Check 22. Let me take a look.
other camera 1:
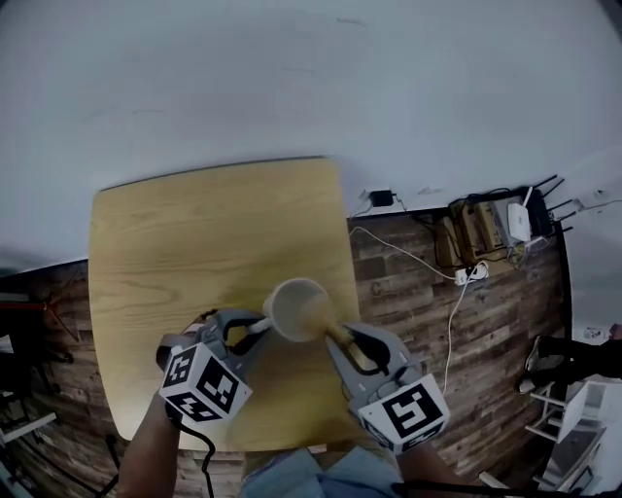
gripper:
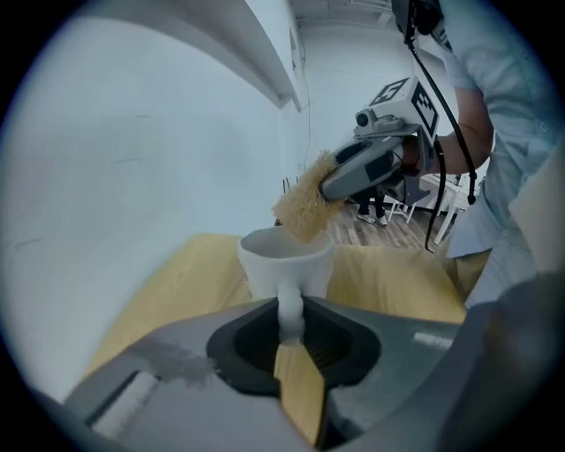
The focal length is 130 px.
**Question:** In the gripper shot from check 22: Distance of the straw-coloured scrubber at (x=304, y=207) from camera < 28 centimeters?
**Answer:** yes

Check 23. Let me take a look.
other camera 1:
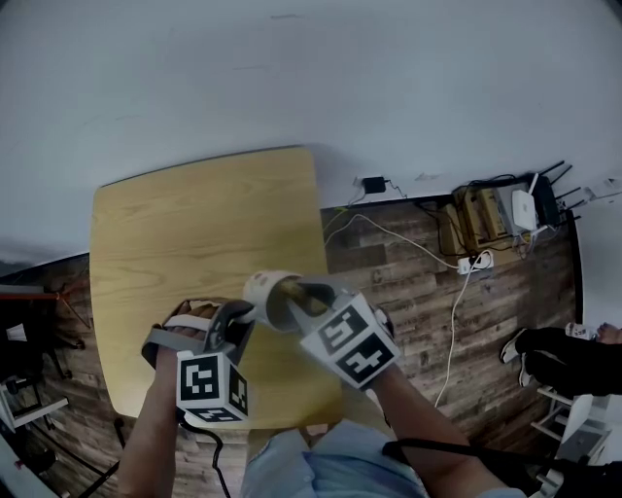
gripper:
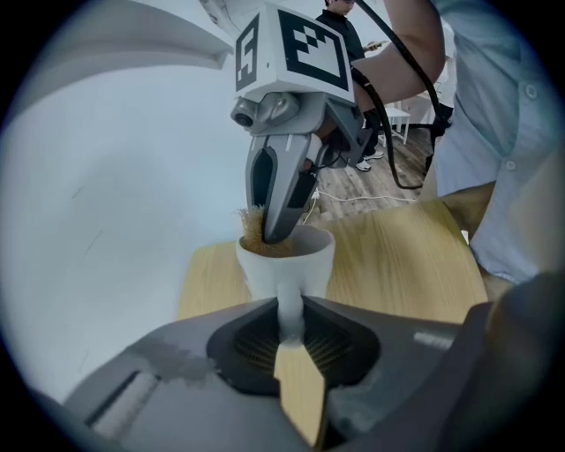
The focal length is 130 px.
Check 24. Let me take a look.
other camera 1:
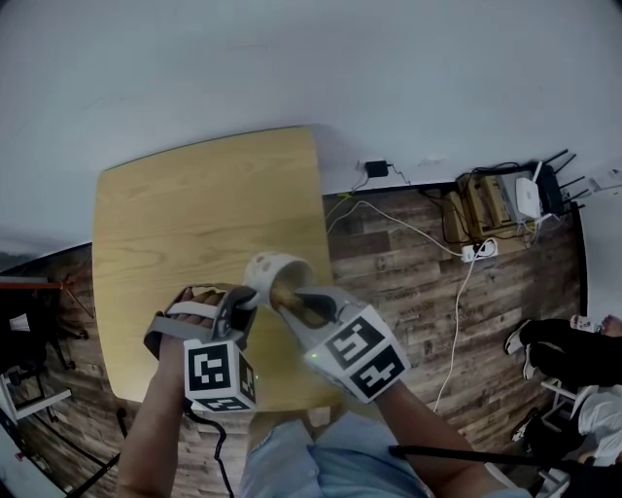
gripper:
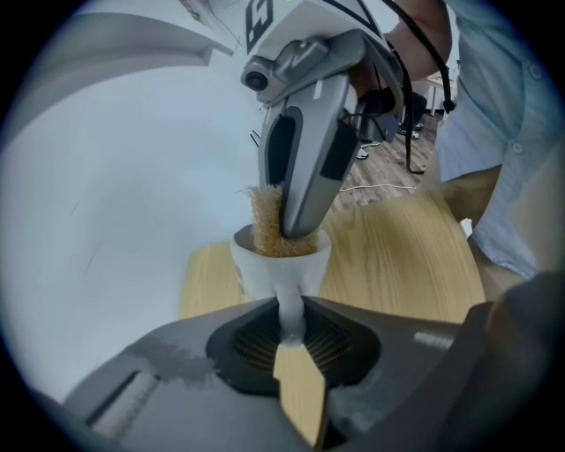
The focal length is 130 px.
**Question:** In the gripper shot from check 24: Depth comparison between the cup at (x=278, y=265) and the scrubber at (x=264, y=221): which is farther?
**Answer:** the cup

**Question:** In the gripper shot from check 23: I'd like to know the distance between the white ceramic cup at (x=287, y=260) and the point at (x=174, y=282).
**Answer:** 34.8 centimeters

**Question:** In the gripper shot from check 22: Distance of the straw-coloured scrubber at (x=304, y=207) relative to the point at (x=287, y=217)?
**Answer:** 1.8 centimeters

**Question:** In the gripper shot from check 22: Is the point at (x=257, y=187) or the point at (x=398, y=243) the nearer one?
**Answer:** the point at (x=257, y=187)

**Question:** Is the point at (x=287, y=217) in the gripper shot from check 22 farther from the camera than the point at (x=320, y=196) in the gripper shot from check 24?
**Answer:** yes

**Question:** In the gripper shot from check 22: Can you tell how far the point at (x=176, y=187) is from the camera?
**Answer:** 28.2 centimeters

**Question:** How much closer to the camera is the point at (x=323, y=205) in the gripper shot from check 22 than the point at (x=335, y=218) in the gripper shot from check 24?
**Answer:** 8.8 centimeters

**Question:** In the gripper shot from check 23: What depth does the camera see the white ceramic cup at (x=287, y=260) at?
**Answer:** 10.8 centimeters

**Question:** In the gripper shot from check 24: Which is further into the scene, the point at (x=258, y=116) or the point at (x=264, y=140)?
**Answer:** the point at (x=258, y=116)

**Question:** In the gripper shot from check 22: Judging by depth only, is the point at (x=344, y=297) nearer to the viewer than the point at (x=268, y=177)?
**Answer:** yes

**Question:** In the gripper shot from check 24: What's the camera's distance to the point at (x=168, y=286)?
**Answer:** 26.3 centimeters

